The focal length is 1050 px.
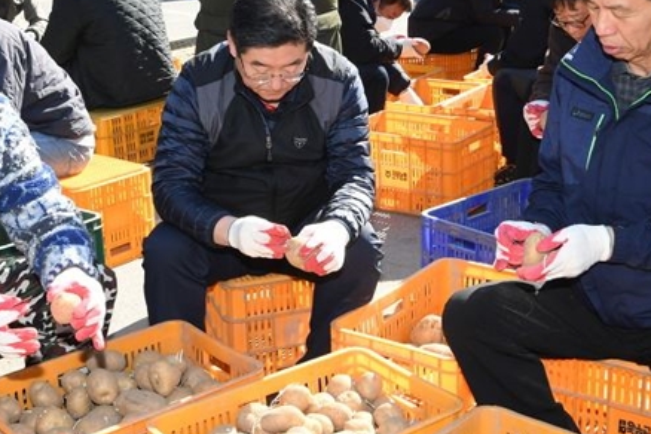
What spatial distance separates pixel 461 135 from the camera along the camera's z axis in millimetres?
5144

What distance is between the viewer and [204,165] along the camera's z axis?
11.4ft

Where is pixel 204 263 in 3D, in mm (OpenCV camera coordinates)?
(-397, 153, 3433)

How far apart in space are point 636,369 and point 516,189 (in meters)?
1.57

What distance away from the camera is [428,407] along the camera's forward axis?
290 centimetres

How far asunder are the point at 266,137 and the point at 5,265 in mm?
920

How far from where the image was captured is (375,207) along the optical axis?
5.36 meters

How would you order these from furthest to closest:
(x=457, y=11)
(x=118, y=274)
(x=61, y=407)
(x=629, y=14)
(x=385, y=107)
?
(x=457, y=11)
(x=385, y=107)
(x=118, y=274)
(x=61, y=407)
(x=629, y=14)

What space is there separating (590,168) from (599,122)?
127 mm

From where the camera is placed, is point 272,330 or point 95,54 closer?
point 272,330

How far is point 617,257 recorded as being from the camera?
263 cm

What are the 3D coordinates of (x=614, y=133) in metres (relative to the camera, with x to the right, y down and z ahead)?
(0.75, -0.22, 2.74)

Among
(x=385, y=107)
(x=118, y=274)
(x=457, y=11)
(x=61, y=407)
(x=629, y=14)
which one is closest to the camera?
(x=629, y=14)

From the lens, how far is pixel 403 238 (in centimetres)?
502

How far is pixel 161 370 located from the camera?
120 inches

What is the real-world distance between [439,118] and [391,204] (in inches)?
21.2

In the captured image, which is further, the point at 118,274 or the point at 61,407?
the point at 118,274

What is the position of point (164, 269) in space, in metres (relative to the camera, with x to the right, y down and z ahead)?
(-0.52, 0.17, 3.37)

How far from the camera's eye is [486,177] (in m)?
5.34

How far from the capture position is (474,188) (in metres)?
5.25

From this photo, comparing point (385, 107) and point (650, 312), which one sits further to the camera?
point (385, 107)

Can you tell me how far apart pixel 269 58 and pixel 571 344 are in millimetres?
1201

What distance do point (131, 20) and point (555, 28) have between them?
7.02 feet
